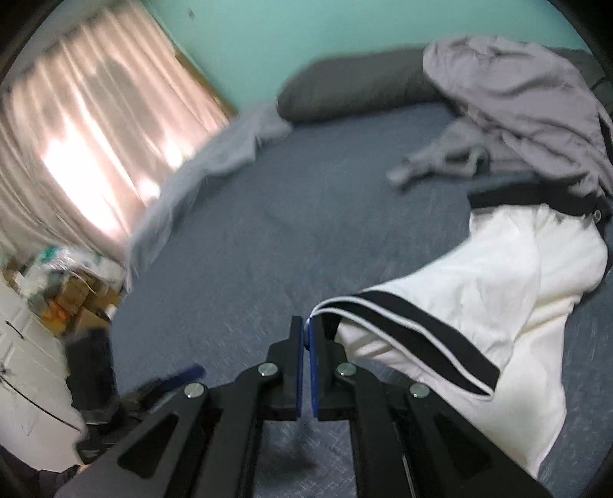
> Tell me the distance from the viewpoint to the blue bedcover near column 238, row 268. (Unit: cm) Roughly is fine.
45
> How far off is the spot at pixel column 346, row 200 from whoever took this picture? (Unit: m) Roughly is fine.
0.42
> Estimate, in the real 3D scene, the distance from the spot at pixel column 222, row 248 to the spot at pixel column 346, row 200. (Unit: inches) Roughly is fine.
12
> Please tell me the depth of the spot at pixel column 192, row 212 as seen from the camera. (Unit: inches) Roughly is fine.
32
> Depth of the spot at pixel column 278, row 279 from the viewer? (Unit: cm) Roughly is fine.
37
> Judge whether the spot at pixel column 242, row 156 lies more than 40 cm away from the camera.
yes
